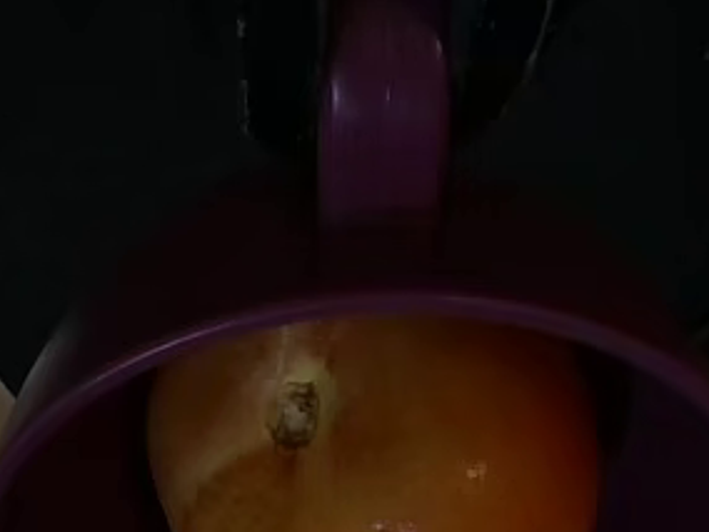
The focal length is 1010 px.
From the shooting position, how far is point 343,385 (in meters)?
0.119

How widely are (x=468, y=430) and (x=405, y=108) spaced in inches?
1.86

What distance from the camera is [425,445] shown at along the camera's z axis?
0.369ft

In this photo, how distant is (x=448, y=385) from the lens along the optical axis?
0.115 m

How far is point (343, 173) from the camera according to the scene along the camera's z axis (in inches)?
3.19

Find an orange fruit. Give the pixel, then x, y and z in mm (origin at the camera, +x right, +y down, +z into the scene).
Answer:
[375,485], at (2, 24, 113)

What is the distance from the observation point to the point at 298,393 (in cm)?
11.9

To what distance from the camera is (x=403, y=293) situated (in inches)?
3.04

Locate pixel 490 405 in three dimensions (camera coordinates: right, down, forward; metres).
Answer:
(0.015, 0.016, 0.116)

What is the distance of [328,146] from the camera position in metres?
0.079

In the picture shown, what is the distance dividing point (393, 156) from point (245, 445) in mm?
53

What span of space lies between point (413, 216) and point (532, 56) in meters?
0.016

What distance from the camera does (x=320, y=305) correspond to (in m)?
0.076

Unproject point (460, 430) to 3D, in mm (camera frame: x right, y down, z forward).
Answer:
(11, 18, 113)

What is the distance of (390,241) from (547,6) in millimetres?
22
